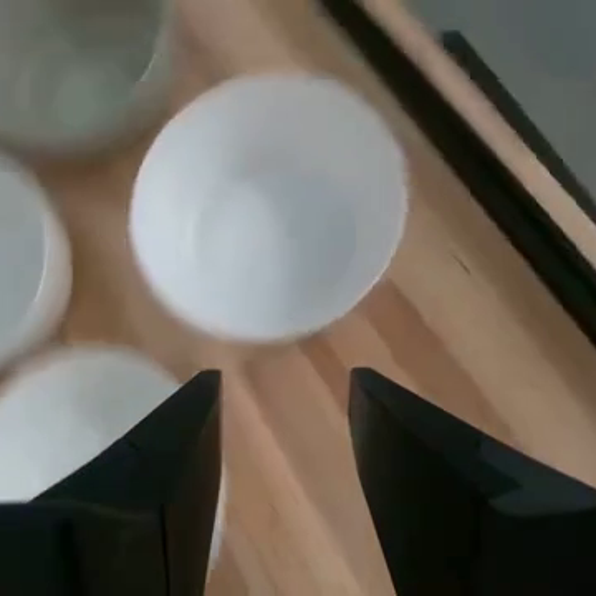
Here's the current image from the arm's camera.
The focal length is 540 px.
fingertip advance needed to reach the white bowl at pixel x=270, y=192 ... 27.7 centimeters
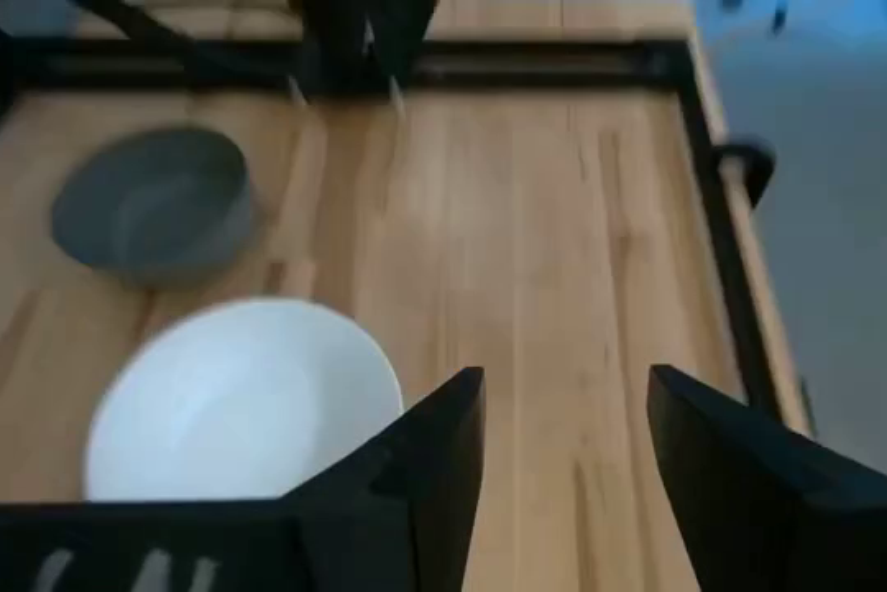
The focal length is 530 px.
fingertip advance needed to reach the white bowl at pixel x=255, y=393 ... 23.8 centimeters
